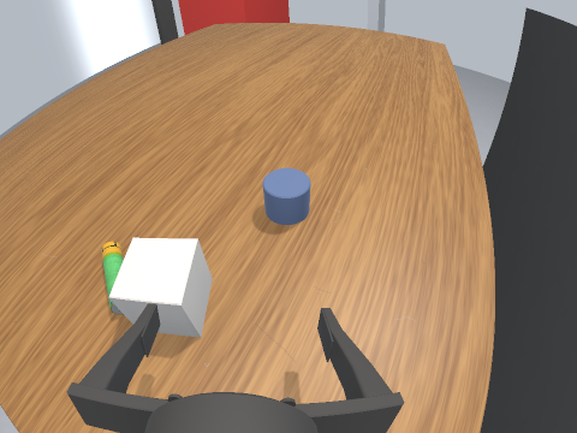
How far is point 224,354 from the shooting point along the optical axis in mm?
180

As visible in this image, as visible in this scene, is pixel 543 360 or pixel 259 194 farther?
pixel 543 360

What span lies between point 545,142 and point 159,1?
74.12 inches

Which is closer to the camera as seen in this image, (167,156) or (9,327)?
(9,327)

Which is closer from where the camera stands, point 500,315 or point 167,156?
point 167,156

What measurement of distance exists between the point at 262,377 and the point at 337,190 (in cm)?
18.6

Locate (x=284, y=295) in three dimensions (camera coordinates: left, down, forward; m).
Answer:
(0.002, 0.057, 0.213)

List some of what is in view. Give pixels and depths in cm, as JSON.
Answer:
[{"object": "battery", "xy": [112, 267], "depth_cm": 20.6}, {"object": "cylinder", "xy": [286, 196], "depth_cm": 23.8}, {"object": "block", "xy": [165, 284], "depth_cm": 16.2}]

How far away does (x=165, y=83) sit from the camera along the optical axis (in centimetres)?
54.8

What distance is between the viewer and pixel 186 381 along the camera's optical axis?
0.17 m

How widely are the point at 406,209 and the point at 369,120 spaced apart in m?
0.18

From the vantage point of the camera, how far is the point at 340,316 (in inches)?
7.88

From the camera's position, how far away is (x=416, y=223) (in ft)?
0.86

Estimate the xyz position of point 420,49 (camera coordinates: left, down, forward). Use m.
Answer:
(-0.394, -0.474, 0.729)

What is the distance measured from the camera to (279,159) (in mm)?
331

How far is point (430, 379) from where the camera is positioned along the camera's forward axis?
0.537 ft

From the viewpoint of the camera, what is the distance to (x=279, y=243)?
247 mm

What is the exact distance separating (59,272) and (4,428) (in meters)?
1.28
